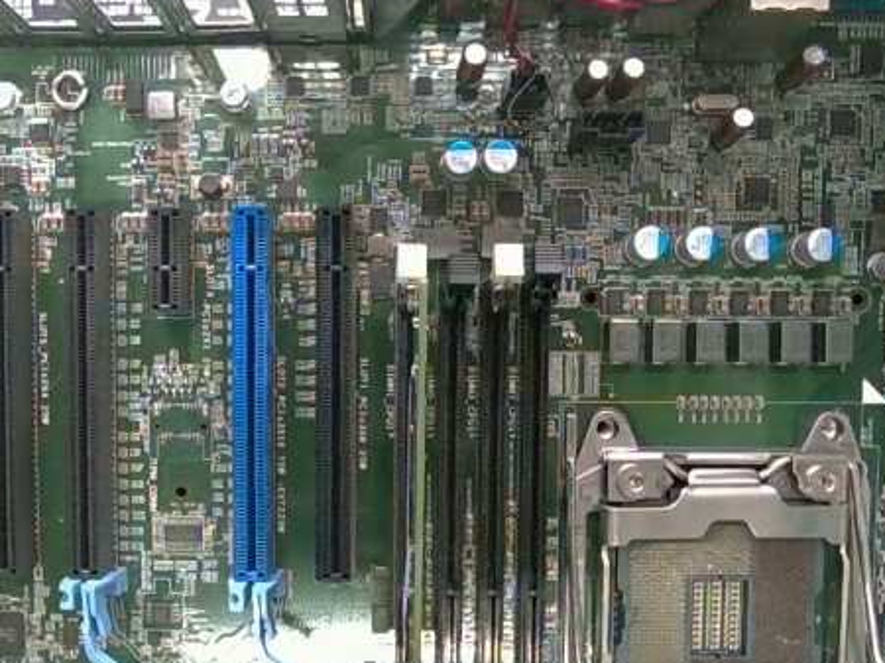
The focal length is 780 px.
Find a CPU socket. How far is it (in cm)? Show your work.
Position in the image: (724, 658)
Edges: (567, 609), (875, 614)
Span in the image = √((875 - 567)² + (614 - 609)²) = 308 px
True span ≈ 7.7 cm
Distance = focal length · true span / span in the image = 780 · 7.7 / 308 = 19.5 cm
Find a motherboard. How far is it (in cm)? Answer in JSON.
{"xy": [341, 362], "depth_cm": 19.3}
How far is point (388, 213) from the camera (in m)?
0.19
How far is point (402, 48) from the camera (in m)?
0.19
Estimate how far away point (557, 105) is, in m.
0.19
